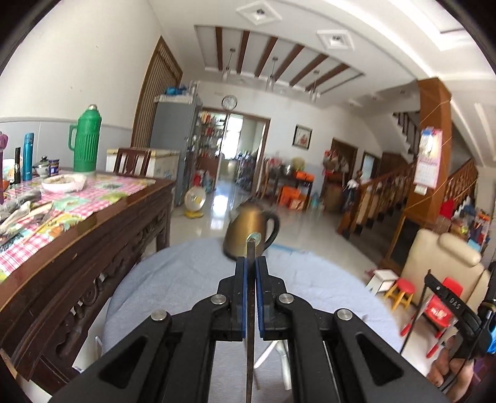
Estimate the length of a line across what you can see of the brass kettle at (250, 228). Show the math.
Physical size ~ 21.2 cm
Edges: (232, 259), (262, 209)
Size in pixels = sqrt((262 - 232)**2 + (259 - 209)**2) = 58 px
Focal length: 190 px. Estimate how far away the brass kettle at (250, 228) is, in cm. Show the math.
Distance = focal length * physical size / size in pixels = 190 * 21.2 / 58 = 69.4 cm
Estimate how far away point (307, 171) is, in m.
4.813
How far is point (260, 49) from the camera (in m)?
2.219
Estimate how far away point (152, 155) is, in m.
1.462
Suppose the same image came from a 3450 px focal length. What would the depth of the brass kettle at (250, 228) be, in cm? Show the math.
Distance = focal length * physical size / size in pixels = 3450 * 21.2 / 58 = 1261.0 cm
